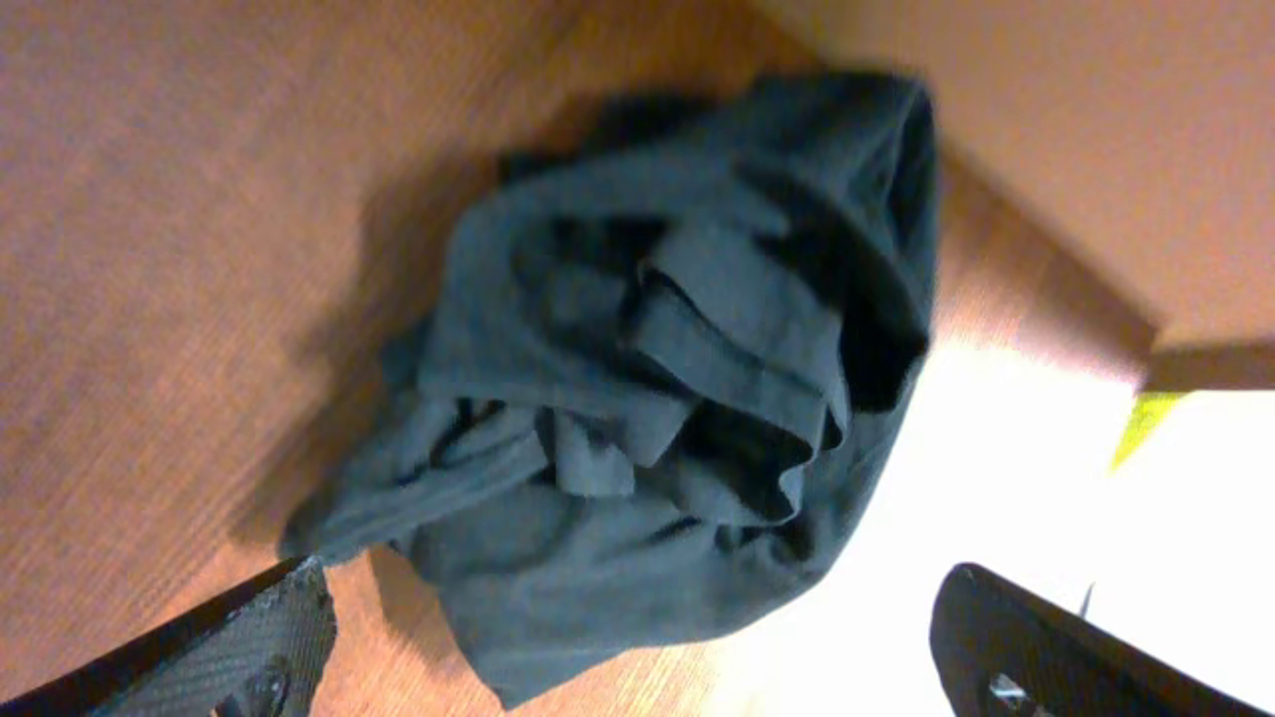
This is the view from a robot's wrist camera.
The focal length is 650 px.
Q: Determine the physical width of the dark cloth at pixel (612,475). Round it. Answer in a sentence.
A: It's about 20 cm across.
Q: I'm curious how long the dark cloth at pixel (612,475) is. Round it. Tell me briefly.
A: 29 cm, roughly.
